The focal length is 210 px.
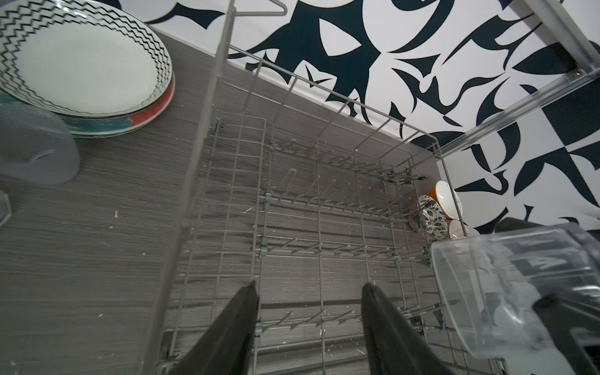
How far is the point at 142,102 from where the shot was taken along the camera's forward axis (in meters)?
0.341

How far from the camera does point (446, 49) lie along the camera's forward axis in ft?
1.724

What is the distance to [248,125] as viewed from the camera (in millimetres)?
467

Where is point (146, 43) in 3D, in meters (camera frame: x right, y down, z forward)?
(-0.279, -0.226, 0.367)

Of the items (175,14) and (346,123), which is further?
(346,123)

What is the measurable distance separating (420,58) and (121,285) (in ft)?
2.416

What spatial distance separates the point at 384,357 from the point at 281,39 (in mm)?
568

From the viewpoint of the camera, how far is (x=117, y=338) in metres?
0.255

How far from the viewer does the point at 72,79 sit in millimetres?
318

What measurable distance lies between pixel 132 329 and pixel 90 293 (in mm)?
66

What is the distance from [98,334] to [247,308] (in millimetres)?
302

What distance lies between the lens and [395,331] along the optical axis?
6.5 cm

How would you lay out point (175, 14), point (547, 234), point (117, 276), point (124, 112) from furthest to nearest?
point (175, 14) → point (124, 112) → point (117, 276) → point (547, 234)

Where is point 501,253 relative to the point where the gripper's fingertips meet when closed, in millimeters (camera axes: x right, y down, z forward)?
(136, -2, 50)

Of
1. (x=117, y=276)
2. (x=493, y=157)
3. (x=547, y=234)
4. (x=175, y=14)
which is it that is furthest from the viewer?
(x=493, y=157)

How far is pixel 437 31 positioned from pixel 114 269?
74.5 cm

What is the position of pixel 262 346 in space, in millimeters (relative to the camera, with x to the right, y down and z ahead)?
(-65, 234, 316)

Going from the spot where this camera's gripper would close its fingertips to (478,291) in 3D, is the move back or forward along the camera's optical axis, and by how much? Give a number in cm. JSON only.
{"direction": "forward", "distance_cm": 5.0}

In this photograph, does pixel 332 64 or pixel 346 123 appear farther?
pixel 346 123

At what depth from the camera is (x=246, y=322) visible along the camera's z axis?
0.084 metres

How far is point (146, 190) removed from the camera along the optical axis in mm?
328

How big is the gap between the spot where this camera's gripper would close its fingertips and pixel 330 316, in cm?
34.4

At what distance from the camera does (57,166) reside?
0.278 m

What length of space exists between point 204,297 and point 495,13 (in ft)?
2.555

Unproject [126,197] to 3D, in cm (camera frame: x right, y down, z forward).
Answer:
(-26.9, 2.4, 31.4)

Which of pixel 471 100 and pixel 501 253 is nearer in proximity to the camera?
pixel 501 253

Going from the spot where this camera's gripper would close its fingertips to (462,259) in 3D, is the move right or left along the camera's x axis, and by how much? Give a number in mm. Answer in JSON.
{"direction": "right", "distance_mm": 116}
